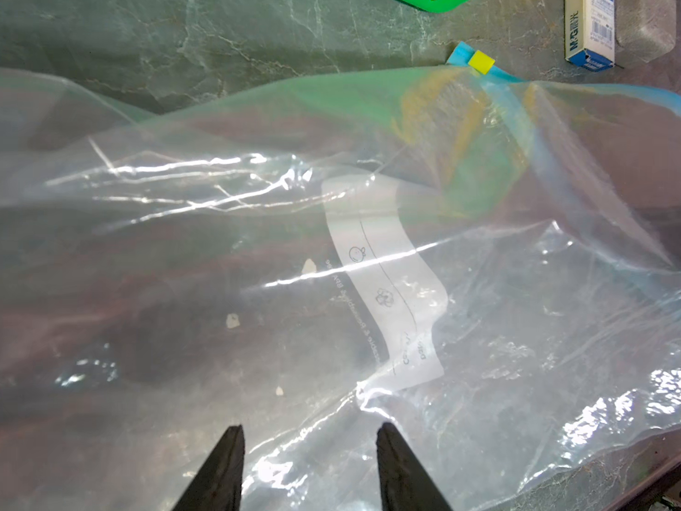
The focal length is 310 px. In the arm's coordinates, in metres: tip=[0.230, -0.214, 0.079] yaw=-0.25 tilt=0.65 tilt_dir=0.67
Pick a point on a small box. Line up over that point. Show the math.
Small box: at (598, 41)
Spot straight below the gripper: (252, 373)
Gap right in the image: about 0.293 m
Gap up in the image: about 0.234 m
Image right, in the arm's axes = (cos(yaw), sin(yaw)) = (cos(-0.25), sin(-0.25)) = (0.969, -0.247)
Image up, in the arm's axes = (-sin(yaw), cos(yaw)) = (0.247, 0.969)
Move = gap right * image right + gap up * image up = 0.293 * (0.969, -0.247) + 0.234 * (0.247, 0.969) = (0.342, 0.154) m
New position = tip + move = (0.230, -0.214) + (0.342, 0.154) = (0.572, -0.060) m
Distance to move = sqrt(0.342^2 + 0.154^2) = 0.375 m
Lined up before the move (within 0.02 m)? 0.375 >= 0.02, so no
